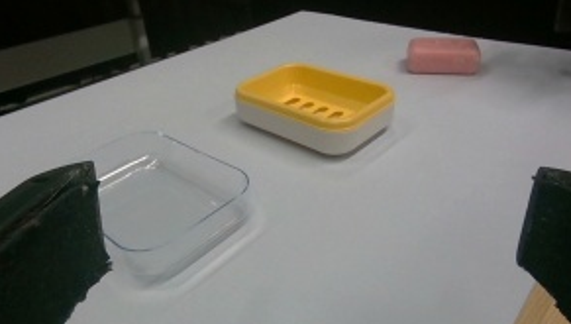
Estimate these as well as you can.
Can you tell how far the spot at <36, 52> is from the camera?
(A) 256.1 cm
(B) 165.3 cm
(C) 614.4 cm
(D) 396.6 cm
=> (B)
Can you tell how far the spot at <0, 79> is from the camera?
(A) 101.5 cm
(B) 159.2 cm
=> (B)
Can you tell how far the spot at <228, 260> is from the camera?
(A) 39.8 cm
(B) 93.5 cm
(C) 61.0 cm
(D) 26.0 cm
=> (D)
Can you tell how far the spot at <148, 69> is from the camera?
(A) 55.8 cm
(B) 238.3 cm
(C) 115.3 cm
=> (A)
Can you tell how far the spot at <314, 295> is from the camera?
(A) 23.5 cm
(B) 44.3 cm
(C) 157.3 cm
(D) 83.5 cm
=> (A)
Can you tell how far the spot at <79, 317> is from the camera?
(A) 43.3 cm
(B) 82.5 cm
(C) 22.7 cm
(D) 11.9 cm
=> (C)
